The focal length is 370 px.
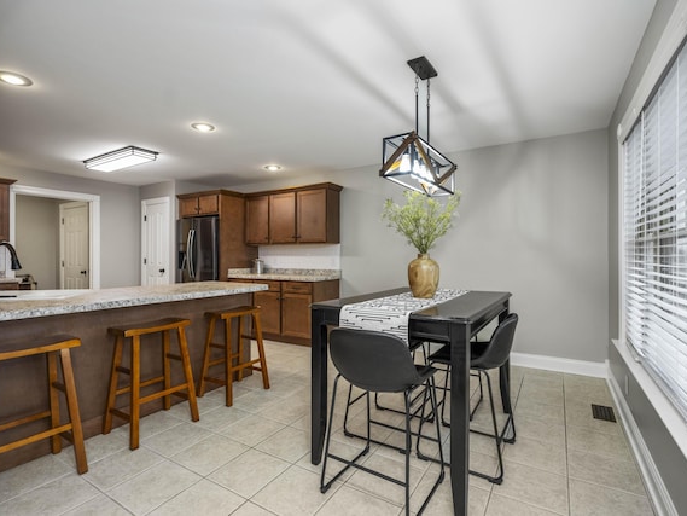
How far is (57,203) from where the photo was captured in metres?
7.31

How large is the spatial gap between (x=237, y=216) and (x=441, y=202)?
3.15m

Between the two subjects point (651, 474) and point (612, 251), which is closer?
point (651, 474)

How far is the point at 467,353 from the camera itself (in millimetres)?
1716

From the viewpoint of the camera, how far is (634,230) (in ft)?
8.43

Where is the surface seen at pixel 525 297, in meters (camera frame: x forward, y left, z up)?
(3.96, -1.98, -0.43)

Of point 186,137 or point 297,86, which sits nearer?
point 297,86

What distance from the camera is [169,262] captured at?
243 inches

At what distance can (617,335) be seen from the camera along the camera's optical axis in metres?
3.06

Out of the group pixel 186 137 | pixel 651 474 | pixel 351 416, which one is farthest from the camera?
pixel 186 137

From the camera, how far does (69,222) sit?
6.85 meters

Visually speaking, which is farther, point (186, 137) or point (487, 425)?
point (186, 137)

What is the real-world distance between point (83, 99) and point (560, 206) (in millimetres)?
4457

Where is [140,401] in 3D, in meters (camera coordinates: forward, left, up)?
(2.41, 1.30, -0.92)

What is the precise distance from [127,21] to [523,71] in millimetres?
2469

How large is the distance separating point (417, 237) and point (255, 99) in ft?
5.72

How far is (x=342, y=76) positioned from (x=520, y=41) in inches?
45.6

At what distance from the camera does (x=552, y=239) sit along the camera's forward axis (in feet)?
12.5

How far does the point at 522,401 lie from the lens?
3011 millimetres

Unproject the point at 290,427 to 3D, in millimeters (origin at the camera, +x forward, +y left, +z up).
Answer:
(2607, 370, -1187)

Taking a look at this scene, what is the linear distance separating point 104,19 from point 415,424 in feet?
10.3

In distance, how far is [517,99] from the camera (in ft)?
9.69

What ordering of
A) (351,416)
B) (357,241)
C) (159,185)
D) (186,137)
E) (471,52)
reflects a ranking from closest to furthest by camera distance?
(471,52) < (351,416) < (186,137) < (357,241) < (159,185)
